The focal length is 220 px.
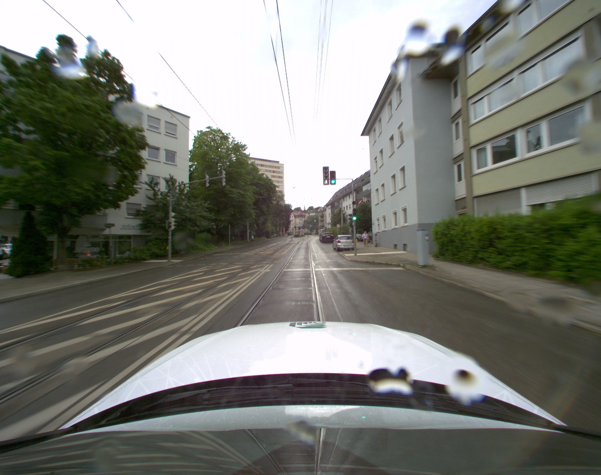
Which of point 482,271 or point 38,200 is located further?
point 38,200

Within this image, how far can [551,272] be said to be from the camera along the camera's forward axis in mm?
6405

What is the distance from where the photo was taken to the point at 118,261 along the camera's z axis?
16.2 meters

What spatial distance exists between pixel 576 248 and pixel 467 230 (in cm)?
387

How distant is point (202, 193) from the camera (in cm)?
3170

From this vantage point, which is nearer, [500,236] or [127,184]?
[500,236]

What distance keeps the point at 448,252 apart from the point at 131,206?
78.9 feet

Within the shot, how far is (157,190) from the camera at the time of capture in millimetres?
21105

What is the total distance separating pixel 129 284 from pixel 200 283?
10.4 ft

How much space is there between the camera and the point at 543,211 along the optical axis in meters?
7.63

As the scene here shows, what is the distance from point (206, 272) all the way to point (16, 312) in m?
5.71

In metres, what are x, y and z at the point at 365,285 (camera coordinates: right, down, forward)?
(1.92, 1.53, 7.14)

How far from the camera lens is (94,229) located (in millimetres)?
16419

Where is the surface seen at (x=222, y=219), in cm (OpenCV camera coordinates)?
(-1180, -239, 3217)

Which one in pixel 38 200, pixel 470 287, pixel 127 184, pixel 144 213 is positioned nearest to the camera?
pixel 470 287

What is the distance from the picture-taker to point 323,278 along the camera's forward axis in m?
8.51

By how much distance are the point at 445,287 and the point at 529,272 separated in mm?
3001

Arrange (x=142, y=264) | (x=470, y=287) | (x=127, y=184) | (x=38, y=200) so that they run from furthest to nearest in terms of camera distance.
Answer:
(x=142, y=264) → (x=127, y=184) → (x=38, y=200) → (x=470, y=287)

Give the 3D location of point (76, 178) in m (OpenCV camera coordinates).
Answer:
(-14.08, -3.54, 13.87)

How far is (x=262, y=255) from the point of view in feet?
63.1

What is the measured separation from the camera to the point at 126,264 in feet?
51.7

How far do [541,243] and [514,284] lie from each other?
67.3 inches

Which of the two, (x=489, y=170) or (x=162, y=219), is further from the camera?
(x=162, y=219)
